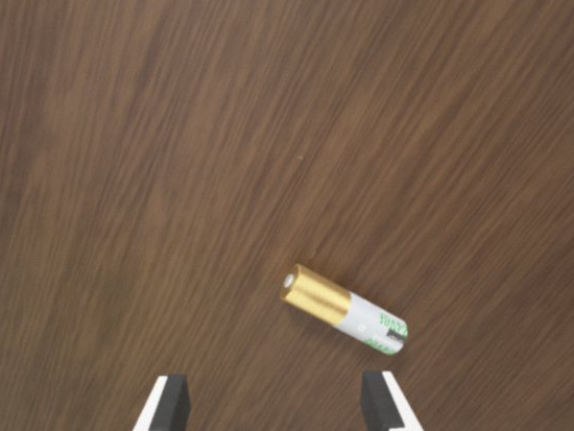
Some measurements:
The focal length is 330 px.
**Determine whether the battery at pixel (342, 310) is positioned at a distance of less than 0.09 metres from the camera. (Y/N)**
N

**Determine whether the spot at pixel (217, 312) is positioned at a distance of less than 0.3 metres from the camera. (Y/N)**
Y

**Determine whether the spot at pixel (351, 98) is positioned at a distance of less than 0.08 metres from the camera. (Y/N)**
N

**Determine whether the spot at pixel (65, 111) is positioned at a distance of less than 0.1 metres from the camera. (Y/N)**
N

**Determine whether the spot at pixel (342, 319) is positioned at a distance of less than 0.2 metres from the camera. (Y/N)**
Y

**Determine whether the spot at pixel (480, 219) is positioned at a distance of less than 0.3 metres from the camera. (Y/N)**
Y

